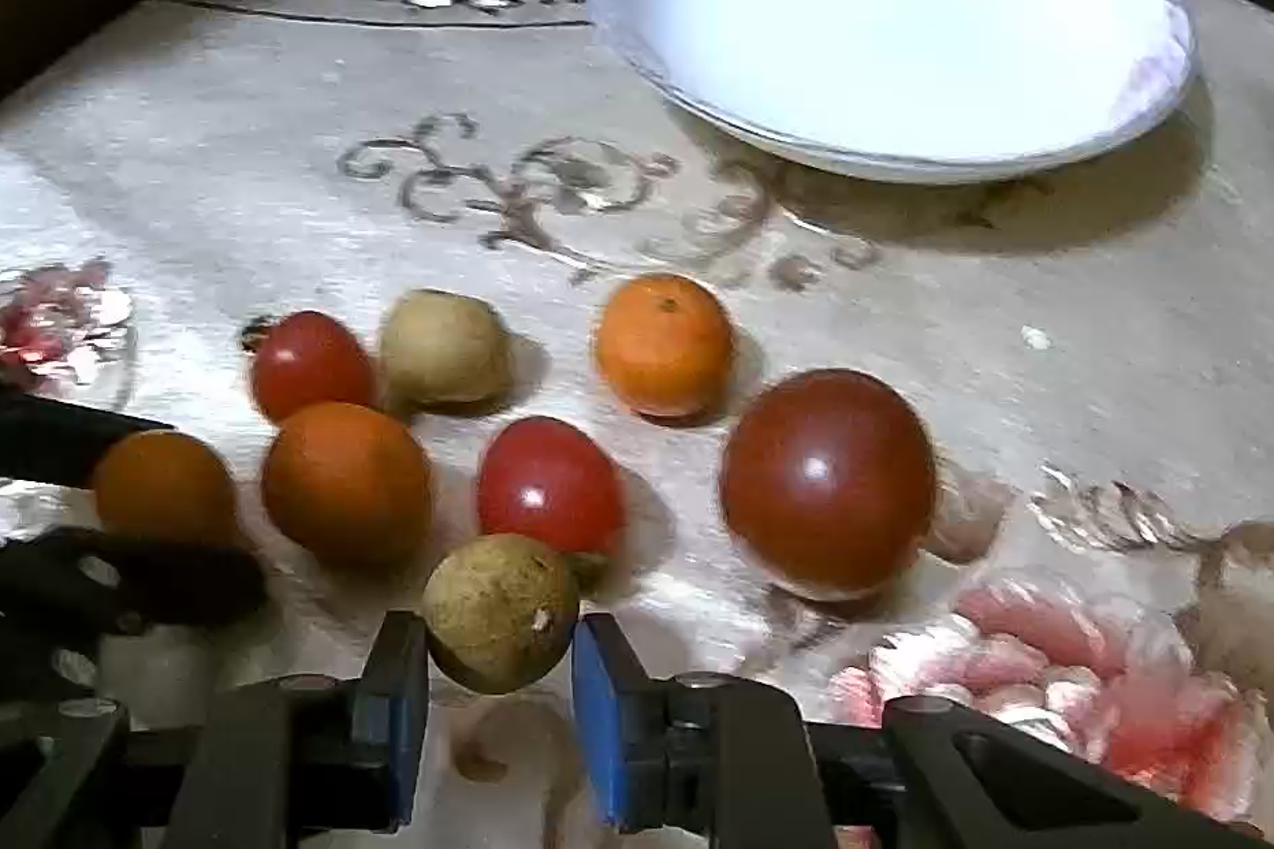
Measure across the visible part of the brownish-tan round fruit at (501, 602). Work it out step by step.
Real span ≈ 2.3 cm
Opposite edges: (473, 692), (523, 535)
Span in the image = √((523 - 473)² + (692 - 535)²) = 165 px
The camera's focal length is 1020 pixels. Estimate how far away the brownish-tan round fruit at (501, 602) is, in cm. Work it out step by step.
Depth = focal length × real span / span in the image = 1020 × 2.3 / 165 = 14.2 cm
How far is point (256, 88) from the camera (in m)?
0.319
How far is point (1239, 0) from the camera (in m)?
0.263
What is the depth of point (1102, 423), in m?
0.197
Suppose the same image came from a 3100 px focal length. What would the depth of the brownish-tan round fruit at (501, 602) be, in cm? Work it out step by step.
Depth = focal length × real span / span in the image = 3100 × 2.3 / 165 = 43.2 cm
